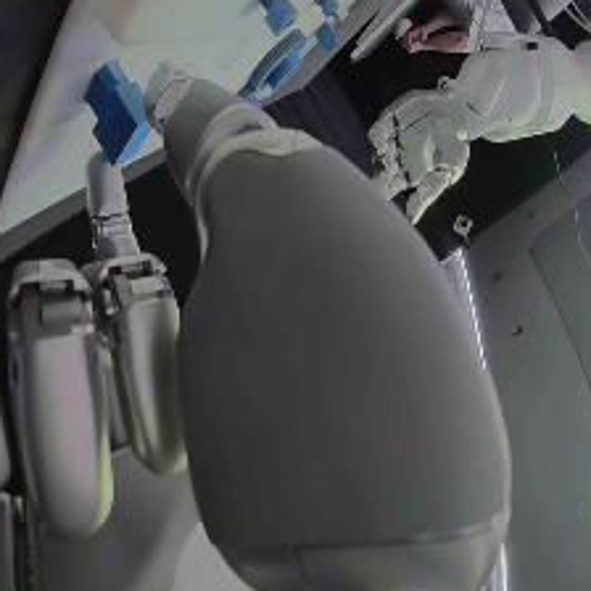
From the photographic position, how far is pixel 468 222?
3096 mm

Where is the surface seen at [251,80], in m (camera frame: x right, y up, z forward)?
(-0.033, 0.146, 0.278)

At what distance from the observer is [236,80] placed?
10.12 inches

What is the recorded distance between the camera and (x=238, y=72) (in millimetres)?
244

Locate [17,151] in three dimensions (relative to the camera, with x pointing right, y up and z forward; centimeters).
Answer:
(-10.6, 4.3, 10.3)

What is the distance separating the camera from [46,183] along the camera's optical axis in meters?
0.141

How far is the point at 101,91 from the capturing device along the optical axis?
0.105 m

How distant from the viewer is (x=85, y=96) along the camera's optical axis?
10.9cm

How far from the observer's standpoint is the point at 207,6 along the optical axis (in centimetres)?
10.0

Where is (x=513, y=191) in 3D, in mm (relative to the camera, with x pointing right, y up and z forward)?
(1967, 652, 2884)

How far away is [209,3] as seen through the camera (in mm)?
100

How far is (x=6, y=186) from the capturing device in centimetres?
11.4
